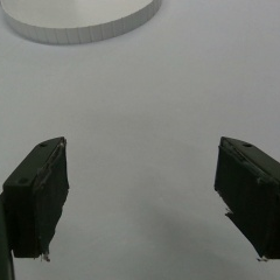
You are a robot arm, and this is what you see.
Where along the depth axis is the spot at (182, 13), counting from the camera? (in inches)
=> 10.0 inches
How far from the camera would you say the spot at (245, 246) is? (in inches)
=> 5.1 inches
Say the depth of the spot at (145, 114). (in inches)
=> 7.0 inches
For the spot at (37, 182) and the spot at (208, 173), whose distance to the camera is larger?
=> the spot at (208, 173)
